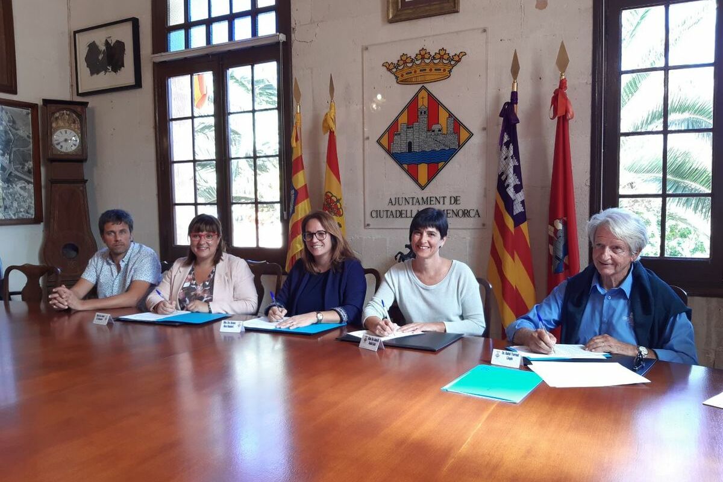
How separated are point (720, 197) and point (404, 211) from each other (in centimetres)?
175

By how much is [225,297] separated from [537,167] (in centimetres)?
191

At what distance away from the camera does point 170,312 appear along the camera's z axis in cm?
251

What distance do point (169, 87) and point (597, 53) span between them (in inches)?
126

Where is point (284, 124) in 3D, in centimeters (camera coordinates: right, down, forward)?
(-55, -84, 396)

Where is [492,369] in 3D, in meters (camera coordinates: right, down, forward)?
(0.37, 0.36, 1.56)

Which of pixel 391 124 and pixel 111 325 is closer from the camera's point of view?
pixel 111 325

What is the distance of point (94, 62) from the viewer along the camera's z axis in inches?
184

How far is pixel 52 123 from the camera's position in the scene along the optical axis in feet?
14.4

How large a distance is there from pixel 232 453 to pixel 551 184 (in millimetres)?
2544

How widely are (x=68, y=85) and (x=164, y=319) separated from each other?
3.42 m

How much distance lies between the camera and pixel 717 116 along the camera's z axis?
287cm

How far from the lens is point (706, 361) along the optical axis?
2961mm

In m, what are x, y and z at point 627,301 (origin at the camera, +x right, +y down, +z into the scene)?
(0.90, 0.21, 1.88)

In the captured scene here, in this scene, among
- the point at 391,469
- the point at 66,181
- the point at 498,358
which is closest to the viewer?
the point at 391,469

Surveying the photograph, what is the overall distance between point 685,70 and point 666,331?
1832 mm

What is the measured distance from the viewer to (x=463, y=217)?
3.45m

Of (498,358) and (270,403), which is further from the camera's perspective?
(498,358)

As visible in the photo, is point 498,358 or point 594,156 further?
point 594,156

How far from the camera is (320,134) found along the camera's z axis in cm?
386

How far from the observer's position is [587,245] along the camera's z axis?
3.14 meters

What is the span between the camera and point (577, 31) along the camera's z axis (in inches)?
121

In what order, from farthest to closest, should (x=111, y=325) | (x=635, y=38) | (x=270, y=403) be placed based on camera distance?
(x=635, y=38)
(x=111, y=325)
(x=270, y=403)
